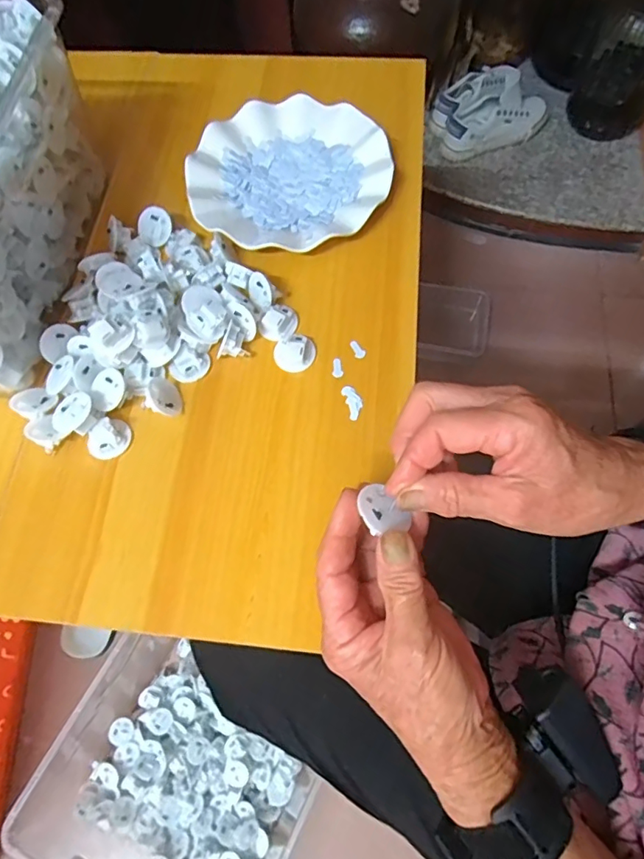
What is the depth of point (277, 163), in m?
0.48
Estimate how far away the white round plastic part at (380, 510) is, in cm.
28.7
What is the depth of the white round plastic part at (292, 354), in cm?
41.5
